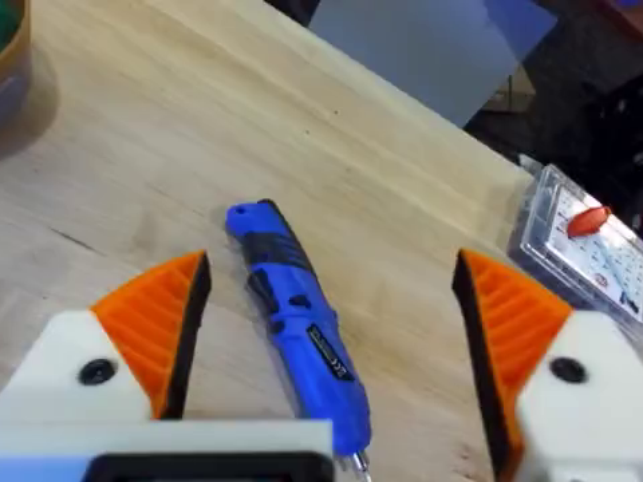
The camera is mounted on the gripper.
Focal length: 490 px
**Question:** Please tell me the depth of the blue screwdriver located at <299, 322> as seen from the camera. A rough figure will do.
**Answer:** 36 centimeters

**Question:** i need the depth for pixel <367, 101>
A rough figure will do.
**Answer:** 53 centimeters

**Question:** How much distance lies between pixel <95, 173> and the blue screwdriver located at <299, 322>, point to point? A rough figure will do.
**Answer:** 19 centimeters

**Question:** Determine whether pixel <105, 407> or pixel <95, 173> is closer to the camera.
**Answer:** Pixel <105, 407>

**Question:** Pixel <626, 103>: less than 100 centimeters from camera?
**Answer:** No

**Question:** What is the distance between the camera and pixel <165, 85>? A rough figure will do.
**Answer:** 43 centimeters

